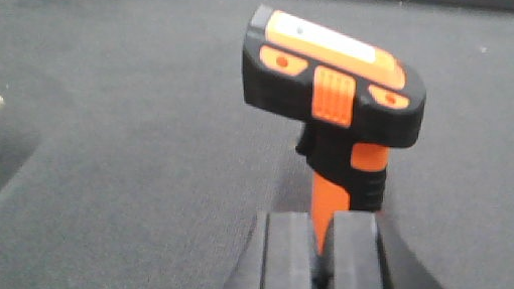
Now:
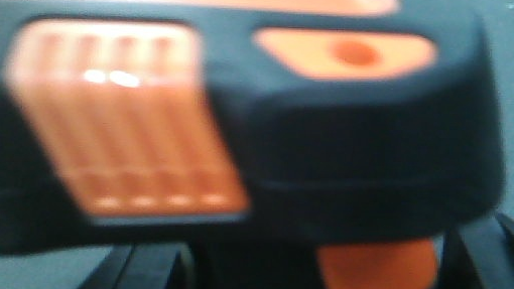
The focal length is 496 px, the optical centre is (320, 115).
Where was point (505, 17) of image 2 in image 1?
[476, 56]
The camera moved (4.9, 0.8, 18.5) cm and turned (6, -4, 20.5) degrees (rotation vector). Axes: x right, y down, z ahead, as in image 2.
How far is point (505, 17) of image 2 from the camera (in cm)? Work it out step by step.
Same point in image 1: (476, 56)
Lens distortion: small
Without the rotation = (476, 56) rotated by (-6, 4, -20.5) degrees = (490, 49)
Parallax in y = 49 - 17 = 32 px
Pixels from centre = 49 - 115 = -66 px
Depth = (focal length * move down - pixels from centre * move ahead) / parallax = (496 * 0.8 - (-66) * 18.5) / 32 = (396.8 - (-1221)) / 32 = 1617.8 / 32 = 50.6 cm
